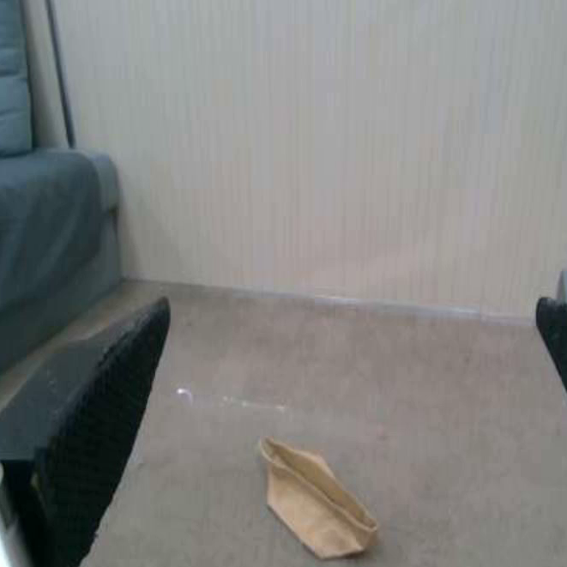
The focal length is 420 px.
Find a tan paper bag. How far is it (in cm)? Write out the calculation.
Pixel: (315, 496)
Opposite edges: (260, 444), (359, 554)
Size in pixels = sqrt((359 - 260)^2 + (554 - 444)^2) = 148 px
Physical size: about 21.0 cm
Depth = focal length * physical size / size in pixels = 420 * 21.0 / 148 = 59.6 cm
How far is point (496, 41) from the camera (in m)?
0.880
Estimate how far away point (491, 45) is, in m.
0.884
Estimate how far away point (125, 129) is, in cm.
112.7
